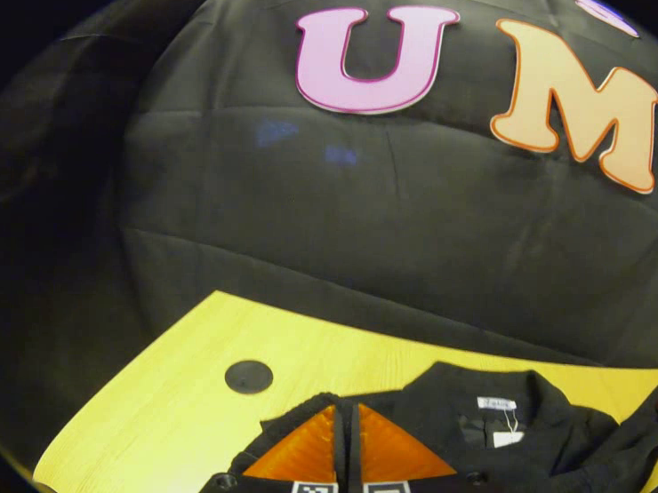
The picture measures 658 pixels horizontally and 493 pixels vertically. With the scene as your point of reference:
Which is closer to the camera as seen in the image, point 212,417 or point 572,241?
point 212,417

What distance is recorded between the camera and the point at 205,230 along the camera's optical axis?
0.54 meters

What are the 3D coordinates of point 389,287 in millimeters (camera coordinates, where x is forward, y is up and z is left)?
(464, -78, -103)

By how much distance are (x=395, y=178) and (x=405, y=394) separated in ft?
1.09

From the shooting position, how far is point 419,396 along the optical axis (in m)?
0.23

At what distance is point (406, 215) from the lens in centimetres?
41.7

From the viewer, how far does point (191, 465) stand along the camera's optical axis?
5.28 inches

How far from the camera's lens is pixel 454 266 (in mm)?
415

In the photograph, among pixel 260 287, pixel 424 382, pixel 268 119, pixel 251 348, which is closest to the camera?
pixel 424 382

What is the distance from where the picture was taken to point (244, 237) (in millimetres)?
523

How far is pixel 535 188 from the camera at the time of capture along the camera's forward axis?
1.076 feet

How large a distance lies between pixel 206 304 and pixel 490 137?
484mm

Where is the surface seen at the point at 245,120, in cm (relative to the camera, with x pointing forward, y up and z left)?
(46.7, 27.3, 15.9)

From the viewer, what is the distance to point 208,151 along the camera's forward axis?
505 mm

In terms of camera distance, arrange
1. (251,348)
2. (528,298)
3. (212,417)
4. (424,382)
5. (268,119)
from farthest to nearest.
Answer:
(268,119) → (528,298) → (251,348) → (424,382) → (212,417)

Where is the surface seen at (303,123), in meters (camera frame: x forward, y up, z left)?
(0.433, 0.238, 0.046)

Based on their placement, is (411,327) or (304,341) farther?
(411,327)

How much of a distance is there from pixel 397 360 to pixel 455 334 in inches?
8.54

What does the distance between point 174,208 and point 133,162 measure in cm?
18.7

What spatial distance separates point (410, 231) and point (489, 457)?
0.36m

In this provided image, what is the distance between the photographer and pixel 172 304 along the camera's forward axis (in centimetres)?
62.4

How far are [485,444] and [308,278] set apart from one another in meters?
0.41

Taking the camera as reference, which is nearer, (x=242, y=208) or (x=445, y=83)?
(x=445, y=83)
